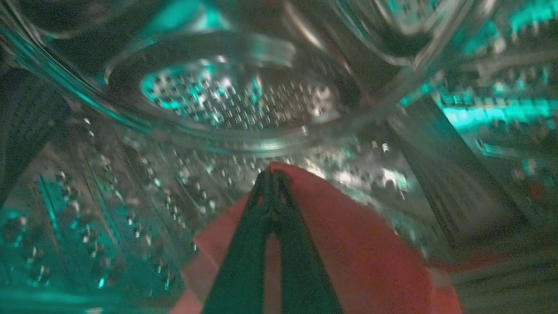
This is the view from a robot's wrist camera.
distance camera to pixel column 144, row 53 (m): 0.253
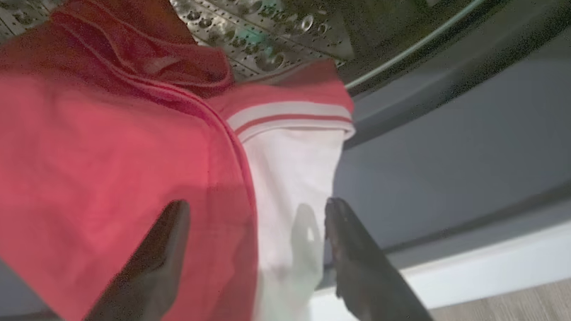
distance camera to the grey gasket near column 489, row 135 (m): 0.125
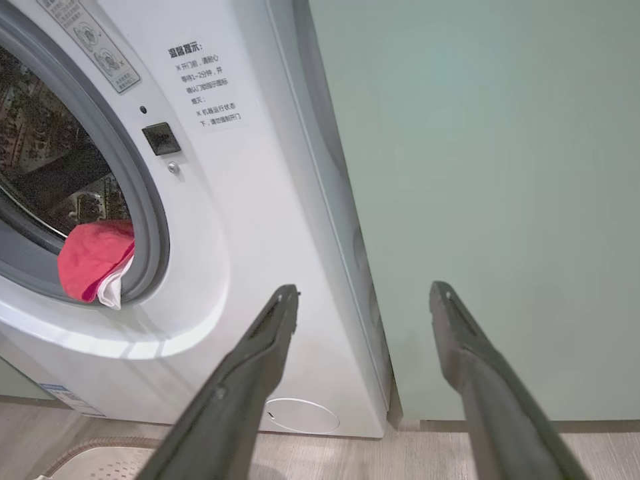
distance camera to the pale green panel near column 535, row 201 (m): 0.201
